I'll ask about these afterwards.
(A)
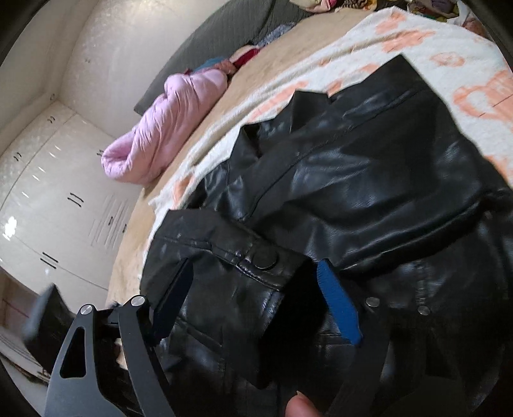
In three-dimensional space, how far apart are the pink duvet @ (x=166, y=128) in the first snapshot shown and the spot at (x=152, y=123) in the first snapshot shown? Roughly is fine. 0.08 meters
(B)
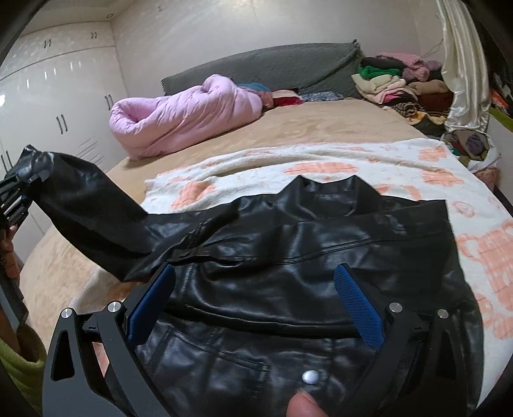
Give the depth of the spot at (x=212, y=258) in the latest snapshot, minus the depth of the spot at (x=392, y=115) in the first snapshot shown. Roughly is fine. 0.13 meters
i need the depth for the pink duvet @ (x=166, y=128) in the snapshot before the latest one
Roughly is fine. 0.87 meters
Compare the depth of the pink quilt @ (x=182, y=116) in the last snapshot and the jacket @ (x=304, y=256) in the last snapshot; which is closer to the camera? the jacket
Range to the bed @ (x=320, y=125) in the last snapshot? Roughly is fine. 0.80 meters
